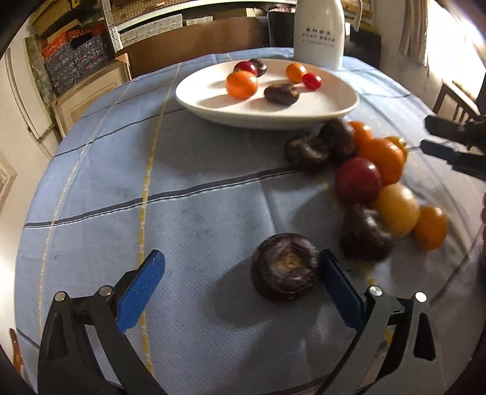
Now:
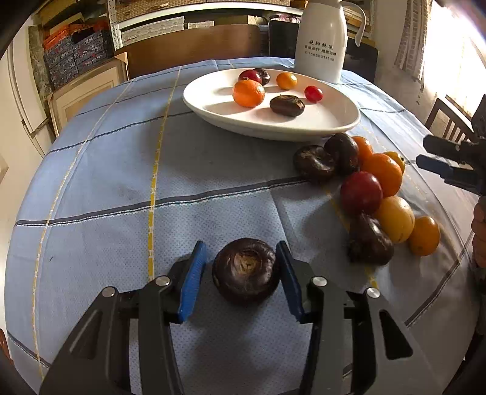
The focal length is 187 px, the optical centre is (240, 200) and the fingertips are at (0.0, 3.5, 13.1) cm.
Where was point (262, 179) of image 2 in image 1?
[253, 171]
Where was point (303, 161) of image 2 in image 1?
[293, 150]
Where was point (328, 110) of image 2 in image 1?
[325, 96]
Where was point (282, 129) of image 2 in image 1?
[274, 118]
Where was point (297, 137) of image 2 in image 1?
[291, 125]
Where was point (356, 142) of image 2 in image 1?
[353, 127]
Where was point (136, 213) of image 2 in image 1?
[130, 210]
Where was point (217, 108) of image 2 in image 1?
[210, 101]
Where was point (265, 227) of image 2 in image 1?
[253, 220]
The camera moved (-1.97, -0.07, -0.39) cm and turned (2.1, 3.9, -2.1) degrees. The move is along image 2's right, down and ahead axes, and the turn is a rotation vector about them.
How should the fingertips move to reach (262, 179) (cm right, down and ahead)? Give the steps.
In image 1: (253, 171)
Lens distortion: small
Without the rotation = (253, 171) rotated by (-2.1, -3.9, 2.1) degrees = (241, 178)
Shift in x = 241 - 262 = -21 px
Pixels from centre = 241 - 240 = 1 px
Depth = (focal length * move right - pixels from centre * move ahead) / shift = (187 * (-1.97) - 1 * (-0.39)) / (-21) = (-368.39 - (-0.39)) / (-21) = -368 / (-21) = 17.5 cm
Right of the camera = (x - centre x) * depth / focal length = (262 - 240) * 17.5 / 187 = 2.1 cm
Down from the camera = (y - centre y) * depth / focal length = (179 - 200) * 17.5 / 187 = -2.0 cm
From the fingertips = (right, down, depth) - fingertips = (2.1, -2.0, 17.5) - (0.0, 3.5, 13.1) = (2.1, -5.5, 4.4) cm
Would closing now pinch that exact spot? no
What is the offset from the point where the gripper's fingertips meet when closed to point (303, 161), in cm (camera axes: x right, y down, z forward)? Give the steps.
In image 1: (293, 150)
Lens distortion: small
Without the rotation = (293, 150) rotated by (-2.1, -3.9, 2.1) degrees = (281, 160)
Shift in x = 281 - 303 = -22 px
Pixels from centre = 281 - 240 = 41 px
Depth = (focal length * move right - pixels from centre * move ahead) / shift = (187 * (-1.97) - 41 * (-0.39)) / (-22) = (-368.39 - (-15.99)) / (-22) = -352.4 / (-22) = 16.0 cm
Right of the camera ~ 5.7 cm
Down from the camera ~ -3.5 cm
From the fingertips = (right, down, depth) - fingertips = (5.7, -3.5, 16.0) - (0.0, 3.5, 13.1) = (5.7, -7.0, 2.9) cm
Would closing now pinch that exact spot? no
